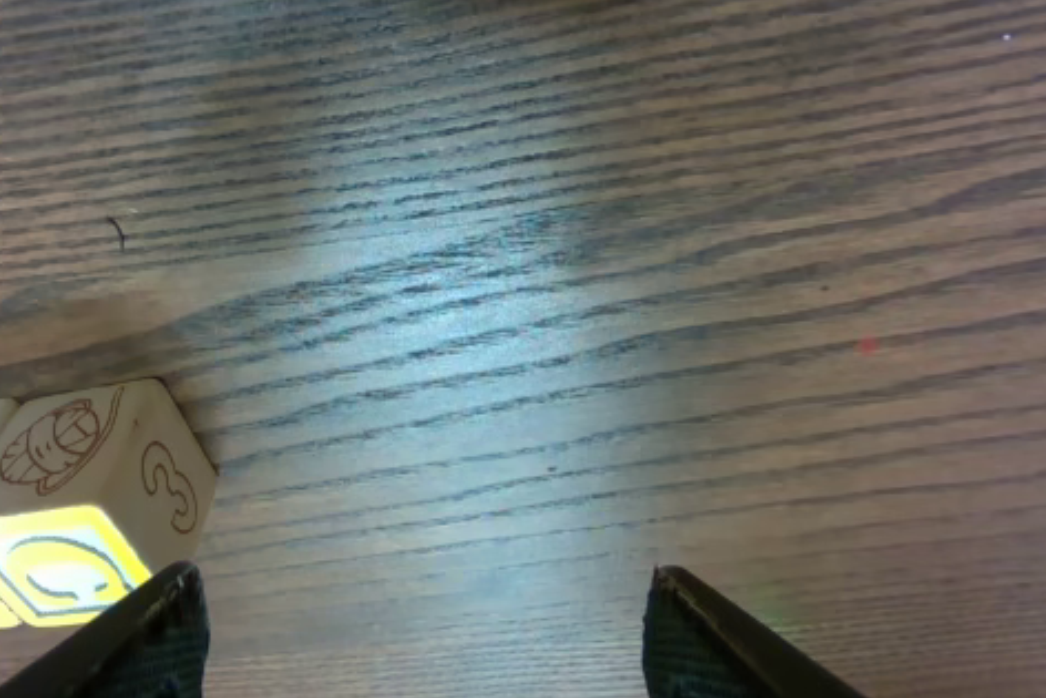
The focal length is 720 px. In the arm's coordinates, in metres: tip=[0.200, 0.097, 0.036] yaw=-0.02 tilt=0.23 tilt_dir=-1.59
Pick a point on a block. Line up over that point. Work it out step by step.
Block: at (80, 508)
Going straight down, the gripper lands at: (422, 376)
Error right in the picture ≈ -0.052 m
Error up in the picture ≈ -0.002 m
Picture right, in the arm's axes = (cos(yaw), sin(yaw)) = (cos(-0.02), sin(-0.02)) = (1.000, -0.020)
Picture up, in the arm's axes = (-sin(yaw), cos(yaw)) = (0.020, 1.000)
Move = error right × picture right + error up × picture up = -0.052 × (1.000, -0.020) + (-0.002) × (0.020, 1.000) = (-0.052, -0.001) m
Goal = tip + move = (0.200, 0.097) + (-0.052, -0.001) = (0.148, 0.096) m
Distance to move = √((-0.052)² + (-0.001)²) = 0.052 m
Lined up to begin with (within 0.02 m)? 0.052 ≥ 0.02, so no
